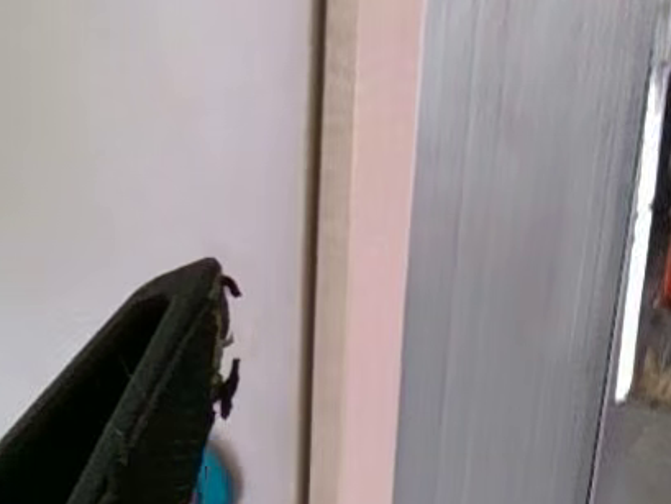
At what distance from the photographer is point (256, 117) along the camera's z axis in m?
0.466

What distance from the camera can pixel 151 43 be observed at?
0.478 metres

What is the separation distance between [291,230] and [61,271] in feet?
0.408

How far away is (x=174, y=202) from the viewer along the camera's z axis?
0.495 metres

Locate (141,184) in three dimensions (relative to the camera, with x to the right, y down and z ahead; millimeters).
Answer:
(-84, -29, 499)

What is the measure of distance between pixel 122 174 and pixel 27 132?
0.165 feet

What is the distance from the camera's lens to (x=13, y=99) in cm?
51.7

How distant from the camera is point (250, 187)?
47.7 cm

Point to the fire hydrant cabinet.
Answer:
(522, 388)

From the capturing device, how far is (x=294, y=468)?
0.506 m

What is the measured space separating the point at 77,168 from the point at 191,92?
7.2 cm

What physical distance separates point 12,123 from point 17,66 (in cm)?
2.7

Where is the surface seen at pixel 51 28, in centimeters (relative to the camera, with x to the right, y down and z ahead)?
(-12.0, -9.6, 49.7)

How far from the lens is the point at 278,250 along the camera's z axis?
479mm

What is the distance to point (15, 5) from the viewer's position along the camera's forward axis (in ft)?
1.648
